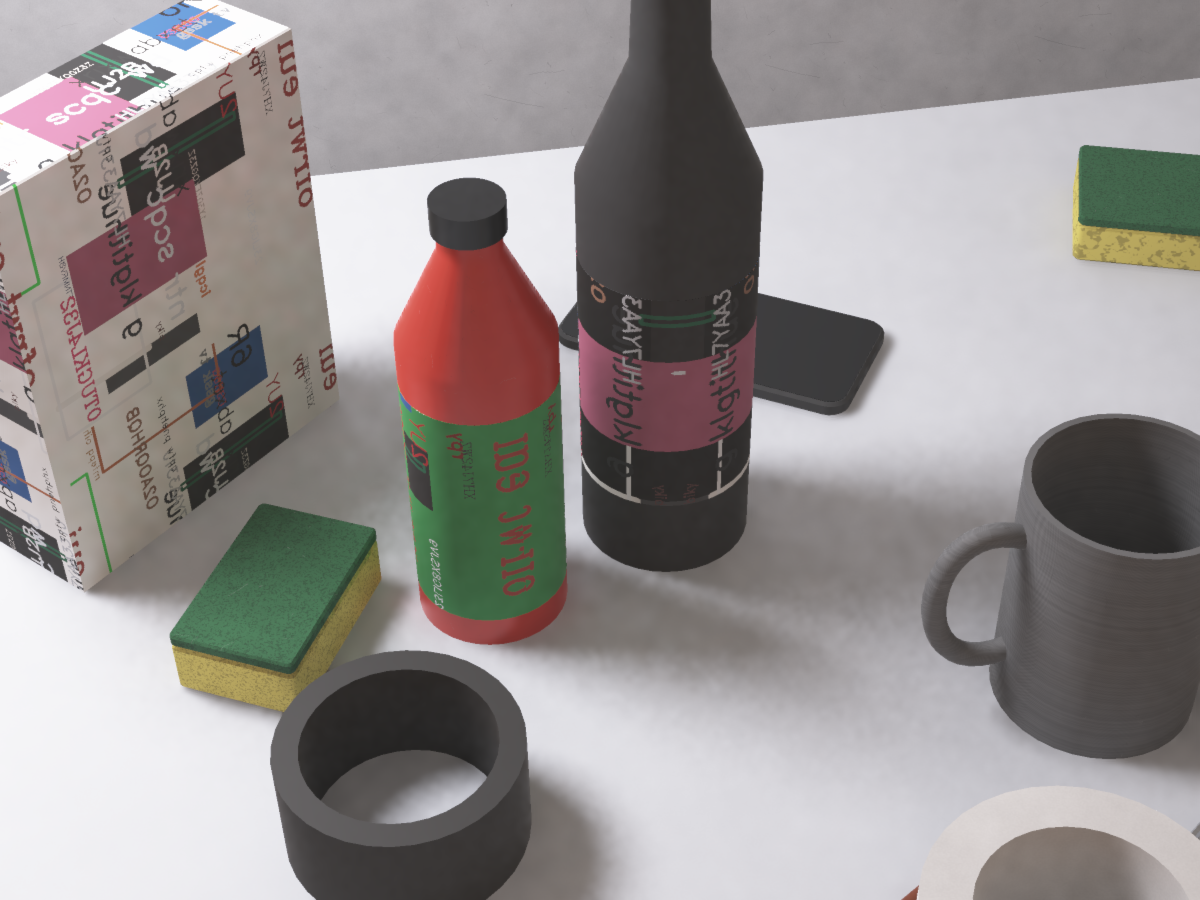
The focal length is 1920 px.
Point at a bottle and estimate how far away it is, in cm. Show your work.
Pixel: (482, 427)
Edges: (401, 418), (560, 403)
Apparent size = √((560 - 401)² + (418 - 403)²) = 160 px
Actual size ≈ 6.3 cm
Distance = focal length · actual size / apparent size = 1920 · 6.3 / 160 = 75.6 cm
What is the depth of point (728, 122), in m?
0.74
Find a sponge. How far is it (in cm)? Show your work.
Pixel: (276, 607)
Edges: (218, 694), (339, 520)
Apparent size = √((339 - 218)² + (694 - 520)²) = 212 px
Actual size ≈ 9.3 cm
Distance = focal length · actual size / apparent size = 1920 · 9.3 / 212 = 84.2 cm
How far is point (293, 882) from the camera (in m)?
0.74
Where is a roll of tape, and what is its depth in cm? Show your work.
Pixel: (388, 722)
Edges: (272, 775), (528, 775)
Apparent size = 528 - 272 = 256 px
Actual size ≈ 9.5 cm
Distance = focal length · actual size / apparent size = 1920 · 9.5 / 256 = 71.2 cm
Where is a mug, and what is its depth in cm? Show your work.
Pixel: (1084, 602)
Edges: (1060, 424), (1060, 749)
Apparent size = 749 - 424 = 325 px
Actual size ≈ 13.2 cm
Distance = focal length · actual size / apparent size = 1920 · 13.2 / 325 = 78.0 cm
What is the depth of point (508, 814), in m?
0.71
